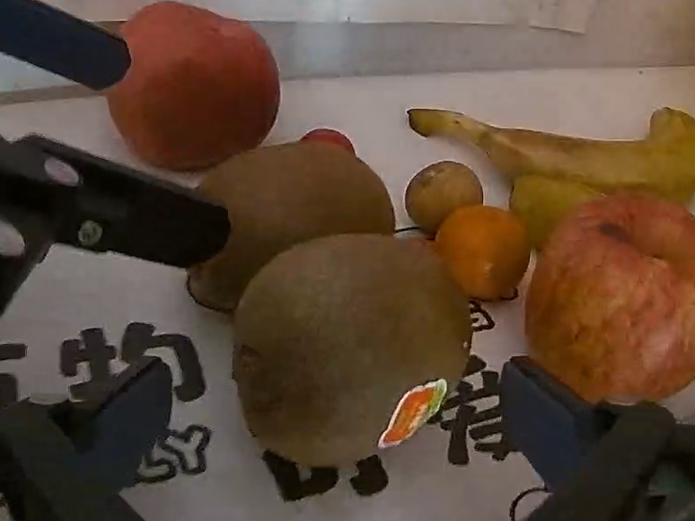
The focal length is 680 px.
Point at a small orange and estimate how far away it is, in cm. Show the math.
Location: (480, 242)
Opposite edges: (463, 207), (511, 294)
Apparent size = sqrt((511 - 463)**2 + (294 - 207)**2) = 99 px
Real size ~ 3.4 cm
Depth = focal length * real size / apparent size = 680 * 3.4 / 99 = 23.4 cm
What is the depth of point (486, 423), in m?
0.183
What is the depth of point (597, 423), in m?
0.093
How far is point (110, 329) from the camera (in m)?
0.194
